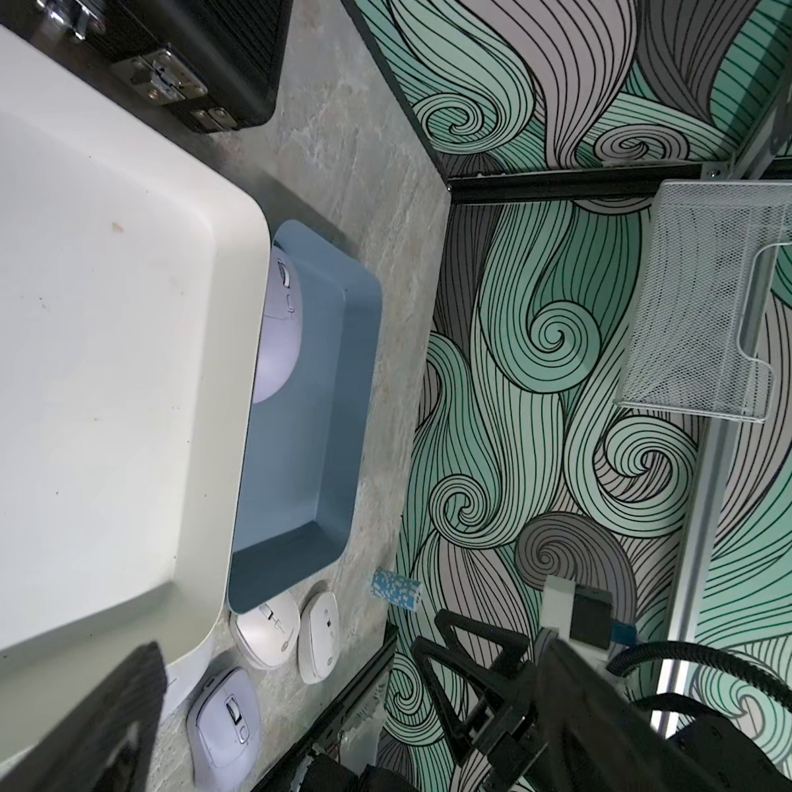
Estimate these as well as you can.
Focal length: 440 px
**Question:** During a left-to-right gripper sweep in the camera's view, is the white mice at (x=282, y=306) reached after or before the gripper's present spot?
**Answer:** before

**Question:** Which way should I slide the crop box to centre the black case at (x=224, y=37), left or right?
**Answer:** left

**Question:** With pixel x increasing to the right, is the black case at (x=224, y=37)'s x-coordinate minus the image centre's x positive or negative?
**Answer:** negative

